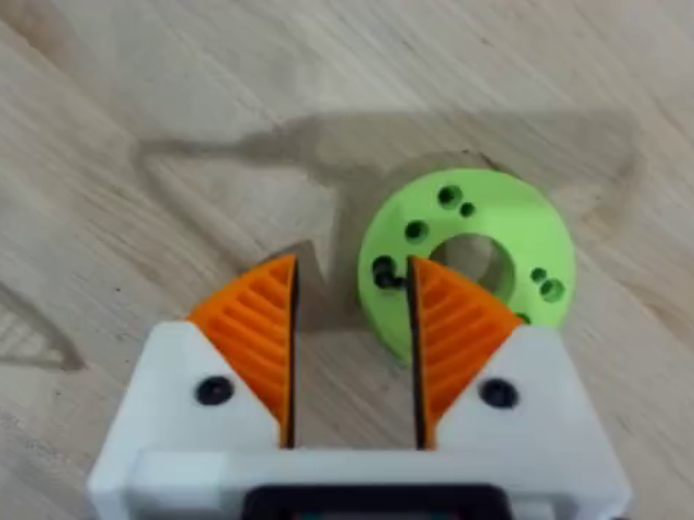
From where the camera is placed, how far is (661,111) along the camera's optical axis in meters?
0.227

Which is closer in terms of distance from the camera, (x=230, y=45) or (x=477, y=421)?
(x=477, y=421)

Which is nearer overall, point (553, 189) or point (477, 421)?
point (477, 421)

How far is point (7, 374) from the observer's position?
23.8 cm

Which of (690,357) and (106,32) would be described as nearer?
(106,32)

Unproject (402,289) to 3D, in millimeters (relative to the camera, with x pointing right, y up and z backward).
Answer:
(22, -12, -214)

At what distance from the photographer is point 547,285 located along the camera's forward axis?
8.73 inches

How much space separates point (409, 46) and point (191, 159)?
0.104 m

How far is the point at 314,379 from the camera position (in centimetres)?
24.1

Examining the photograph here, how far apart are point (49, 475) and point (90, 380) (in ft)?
0.169

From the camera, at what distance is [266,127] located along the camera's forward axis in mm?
223

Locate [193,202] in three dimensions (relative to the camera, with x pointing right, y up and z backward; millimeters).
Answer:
(-66, 25, -227)

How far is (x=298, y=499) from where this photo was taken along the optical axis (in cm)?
10.3

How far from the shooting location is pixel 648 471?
0.828 ft

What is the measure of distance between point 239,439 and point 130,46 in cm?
17.4

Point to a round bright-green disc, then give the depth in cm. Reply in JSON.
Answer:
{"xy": [511, 247], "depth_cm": 21.3}

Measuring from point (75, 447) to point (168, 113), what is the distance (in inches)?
6.21

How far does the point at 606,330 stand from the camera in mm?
241
